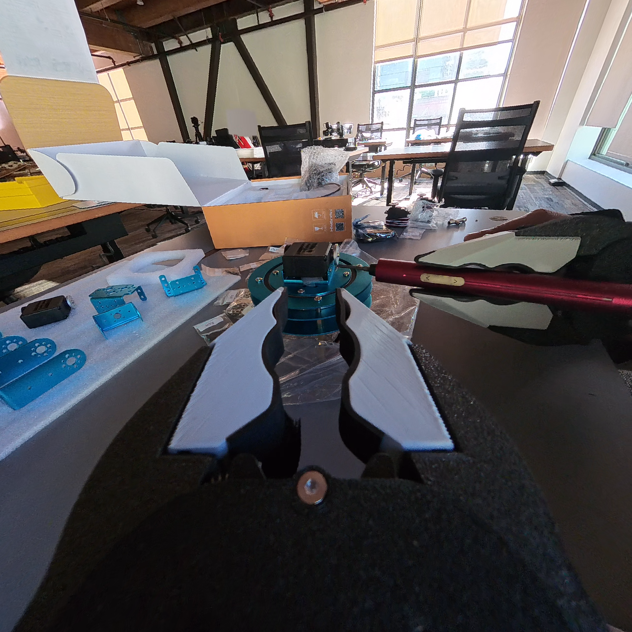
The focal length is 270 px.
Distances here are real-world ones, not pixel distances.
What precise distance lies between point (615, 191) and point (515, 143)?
6.830ft

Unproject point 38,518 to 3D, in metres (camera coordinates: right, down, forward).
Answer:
(-0.176, 0.128, 0.168)

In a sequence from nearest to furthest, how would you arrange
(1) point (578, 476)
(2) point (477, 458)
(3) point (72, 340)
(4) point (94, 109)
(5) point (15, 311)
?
(2) point (477, 458) → (1) point (578, 476) → (3) point (72, 340) → (5) point (15, 311) → (4) point (94, 109)

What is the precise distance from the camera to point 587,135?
381.5 cm

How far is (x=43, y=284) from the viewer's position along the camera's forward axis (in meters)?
2.308

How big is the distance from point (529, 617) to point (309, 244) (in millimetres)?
248

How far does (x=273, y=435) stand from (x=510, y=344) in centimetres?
28.5

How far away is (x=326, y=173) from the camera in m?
0.664

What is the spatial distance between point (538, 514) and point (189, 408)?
0.265 feet

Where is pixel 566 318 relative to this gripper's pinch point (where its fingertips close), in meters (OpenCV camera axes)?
(0.184, 0.016, 0.043)

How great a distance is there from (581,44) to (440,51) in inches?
78.39

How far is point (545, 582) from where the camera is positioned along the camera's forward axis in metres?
0.043

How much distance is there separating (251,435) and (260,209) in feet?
1.644

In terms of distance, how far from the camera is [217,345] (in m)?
0.094

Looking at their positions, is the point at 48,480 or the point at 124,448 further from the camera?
the point at 48,480

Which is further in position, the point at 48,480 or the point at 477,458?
the point at 48,480

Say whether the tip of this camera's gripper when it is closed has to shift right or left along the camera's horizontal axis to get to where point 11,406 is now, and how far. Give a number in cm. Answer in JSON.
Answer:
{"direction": "left", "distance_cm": 26.5}

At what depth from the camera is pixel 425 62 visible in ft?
15.857

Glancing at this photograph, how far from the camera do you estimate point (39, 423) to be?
0.727 feet

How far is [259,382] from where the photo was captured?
0.260 ft

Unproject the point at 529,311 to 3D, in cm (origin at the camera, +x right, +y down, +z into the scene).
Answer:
(15.9, -0.3, 19.7)

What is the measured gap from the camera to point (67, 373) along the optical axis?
10.39 inches

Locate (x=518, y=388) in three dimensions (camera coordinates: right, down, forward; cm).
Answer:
(17.1, 6.1, 22.3)

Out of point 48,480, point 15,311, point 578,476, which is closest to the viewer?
point 578,476

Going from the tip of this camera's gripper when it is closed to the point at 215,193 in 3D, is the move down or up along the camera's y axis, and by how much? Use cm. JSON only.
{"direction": "up", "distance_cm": 26.6}

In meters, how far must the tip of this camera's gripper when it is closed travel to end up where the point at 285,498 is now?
0.114

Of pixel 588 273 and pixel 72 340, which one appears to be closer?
pixel 588 273
